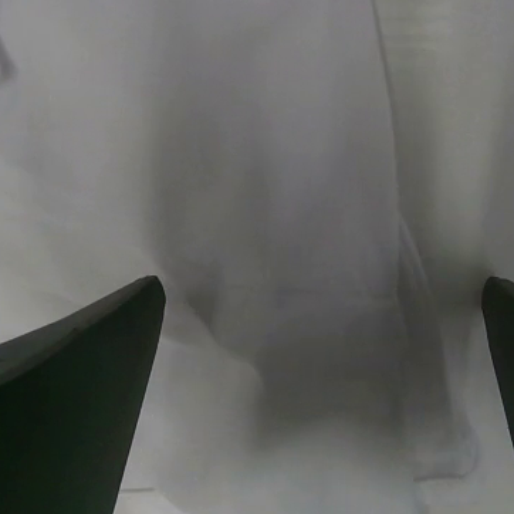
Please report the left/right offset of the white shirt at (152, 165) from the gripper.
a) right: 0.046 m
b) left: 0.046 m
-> b) left: 0.046 m
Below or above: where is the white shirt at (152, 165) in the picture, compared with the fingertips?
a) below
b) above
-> b) above
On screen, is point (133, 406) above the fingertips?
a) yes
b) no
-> b) no
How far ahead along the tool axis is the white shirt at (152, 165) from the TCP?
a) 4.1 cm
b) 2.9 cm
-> b) 2.9 cm
